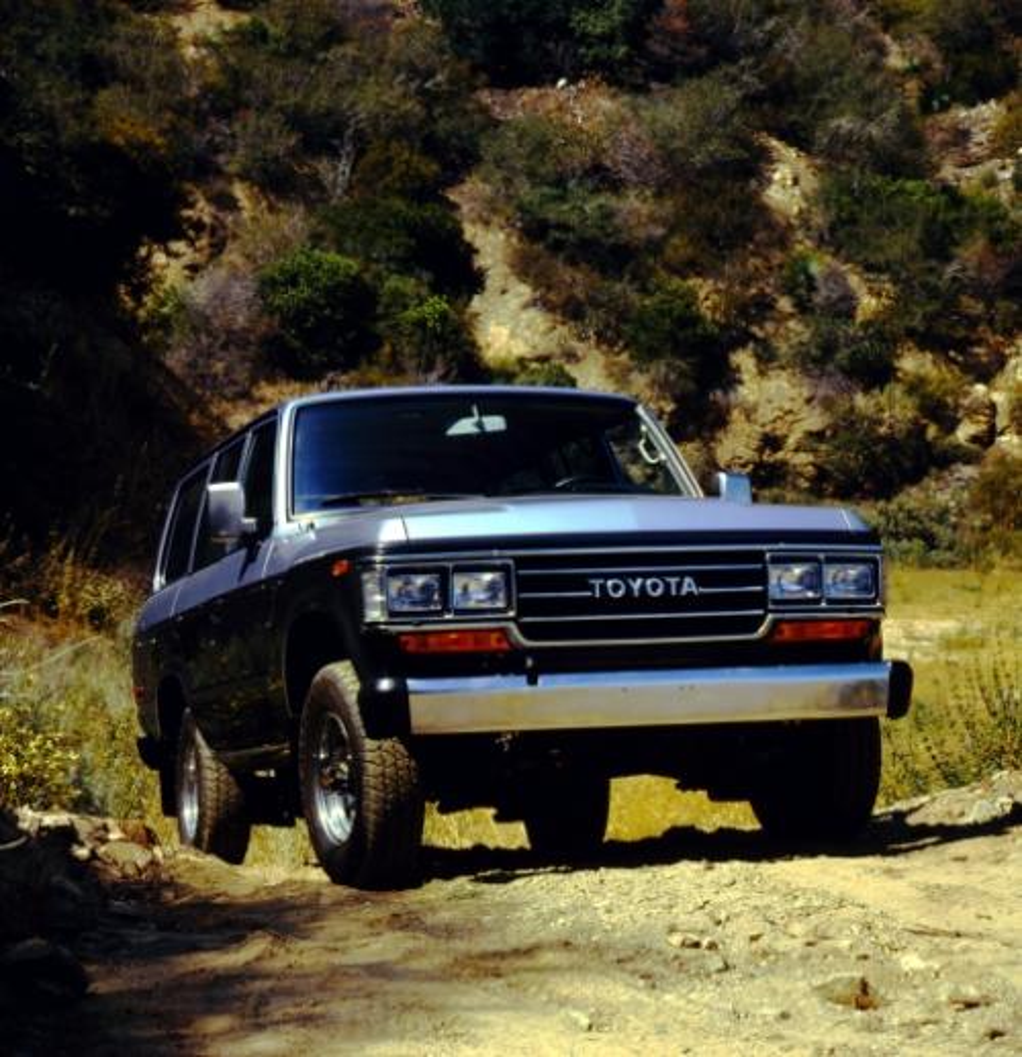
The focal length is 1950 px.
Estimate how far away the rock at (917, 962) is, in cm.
516.0
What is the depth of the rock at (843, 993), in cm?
492.2
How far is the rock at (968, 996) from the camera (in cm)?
484.4
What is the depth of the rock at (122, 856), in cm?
788.1
